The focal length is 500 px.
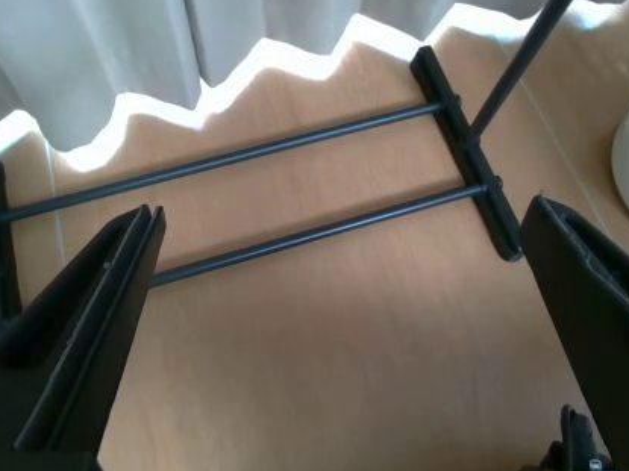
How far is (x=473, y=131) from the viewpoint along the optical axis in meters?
0.788

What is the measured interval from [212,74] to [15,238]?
15.73 inches

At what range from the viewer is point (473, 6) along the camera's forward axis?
93.8 cm

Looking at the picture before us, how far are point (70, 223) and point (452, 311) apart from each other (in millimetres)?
601

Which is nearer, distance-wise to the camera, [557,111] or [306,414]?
[306,414]

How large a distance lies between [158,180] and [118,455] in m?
0.404

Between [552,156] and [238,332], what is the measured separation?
60.5cm

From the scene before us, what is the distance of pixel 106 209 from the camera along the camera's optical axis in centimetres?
77.5

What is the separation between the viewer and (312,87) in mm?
890

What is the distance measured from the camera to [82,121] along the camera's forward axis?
78.6 centimetres

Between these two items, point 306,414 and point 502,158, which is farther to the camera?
point 502,158

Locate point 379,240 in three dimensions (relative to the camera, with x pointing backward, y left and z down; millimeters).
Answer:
(-782, -102, 7)

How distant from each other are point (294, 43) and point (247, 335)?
0.491 m

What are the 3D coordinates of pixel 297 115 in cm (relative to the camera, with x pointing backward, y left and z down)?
(-86.3, 2.9, -20.8)

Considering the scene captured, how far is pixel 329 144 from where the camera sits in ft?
2.770

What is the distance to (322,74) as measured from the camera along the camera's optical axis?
0.899 meters

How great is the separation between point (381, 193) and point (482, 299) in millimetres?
228

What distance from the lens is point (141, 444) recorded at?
647 millimetres

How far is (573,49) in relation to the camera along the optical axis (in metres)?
0.963

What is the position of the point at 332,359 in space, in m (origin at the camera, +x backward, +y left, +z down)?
(-0.708, -0.026, 0.177)
